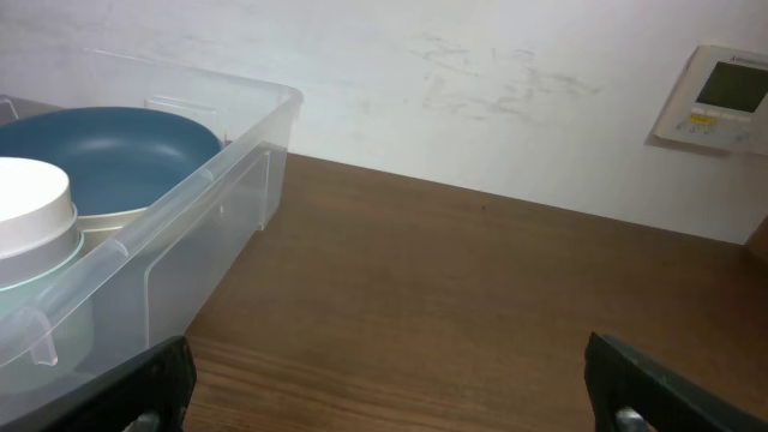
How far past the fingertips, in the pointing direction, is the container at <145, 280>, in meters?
0.103
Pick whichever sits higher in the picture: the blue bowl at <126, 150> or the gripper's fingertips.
the blue bowl at <126, 150>
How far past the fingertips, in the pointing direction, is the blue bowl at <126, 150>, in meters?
0.344
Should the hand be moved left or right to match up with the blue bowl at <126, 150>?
left
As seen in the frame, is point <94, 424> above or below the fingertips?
below
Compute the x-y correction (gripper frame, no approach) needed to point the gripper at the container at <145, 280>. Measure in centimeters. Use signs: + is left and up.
(12.8, -4.8)
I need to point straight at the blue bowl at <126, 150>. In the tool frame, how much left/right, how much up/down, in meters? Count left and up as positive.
(0.283, -0.042)
